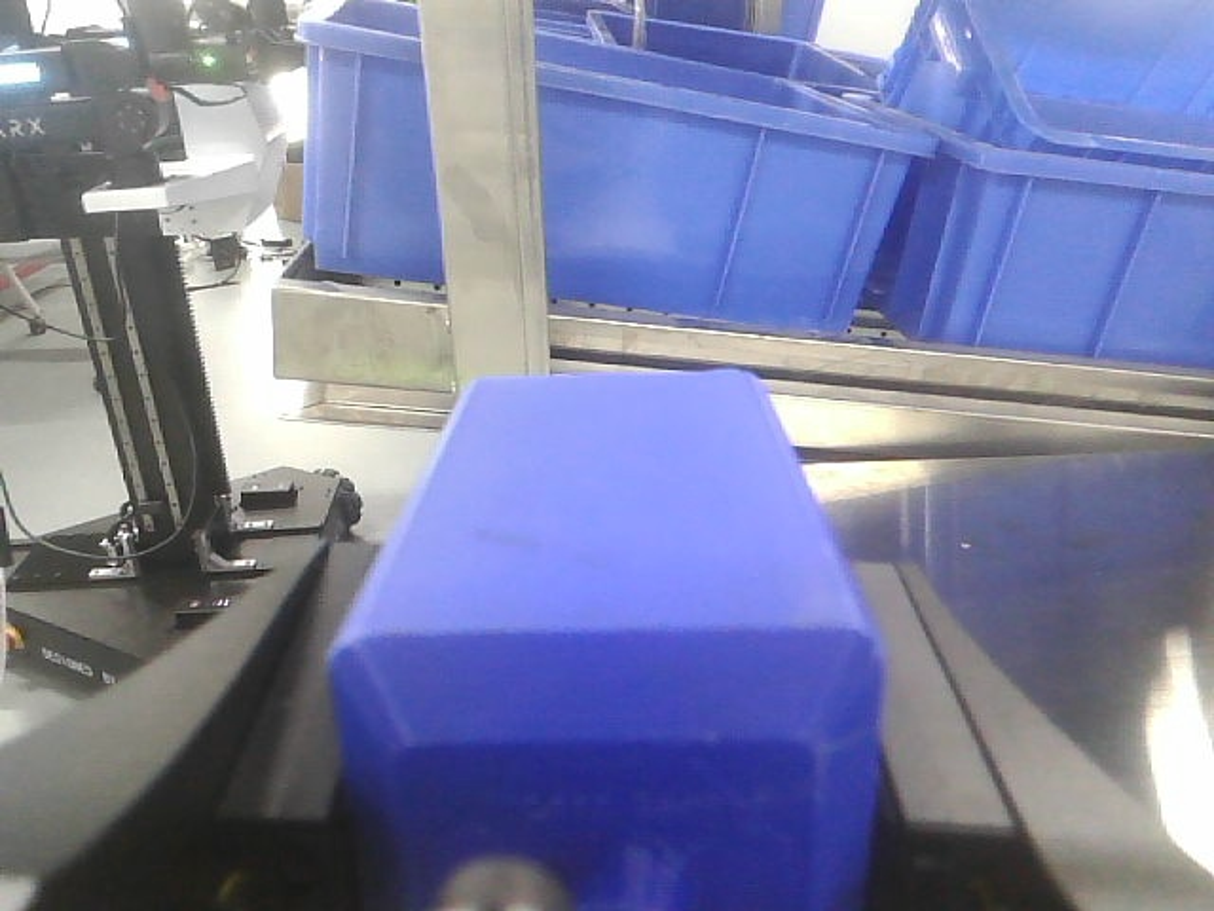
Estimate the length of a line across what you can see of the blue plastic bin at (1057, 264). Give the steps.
Actual size ≈ 14.8 cm
Endpoints: (1047, 351), (1070, 157)
Size in the image = sqrt((1070 - 1047)^2 + (351 - 157)^2) = 195 px
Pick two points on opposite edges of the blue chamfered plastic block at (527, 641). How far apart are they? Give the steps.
Actual size ≈ 3.9 cm
Endpoints: (336, 641), (877, 641)
Size in the image = 877 - 336 = 541 px
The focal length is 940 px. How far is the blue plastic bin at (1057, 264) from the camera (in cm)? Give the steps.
Distance from the camera = focal length * actual size / size in the image = 940 * 14.8 / 195 = 71.3 cm
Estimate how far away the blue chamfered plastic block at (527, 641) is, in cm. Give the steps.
Distance from the camera = focal length * actual size / size in the image = 940 * 3.9 / 541 = 6.8 cm
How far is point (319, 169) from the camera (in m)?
0.631
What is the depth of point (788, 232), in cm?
71.8
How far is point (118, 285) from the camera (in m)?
1.228
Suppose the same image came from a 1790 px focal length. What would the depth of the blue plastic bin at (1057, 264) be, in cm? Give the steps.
Distance from the camera = focal length * actual size / size in the image = 1790 * 14.8 / 195 = 135.9 cm
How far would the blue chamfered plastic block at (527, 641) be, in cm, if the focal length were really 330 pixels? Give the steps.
Distance from the camera = focal length * actual size / size in the image = 330 * 3.9 / 541 = 2.4 cm
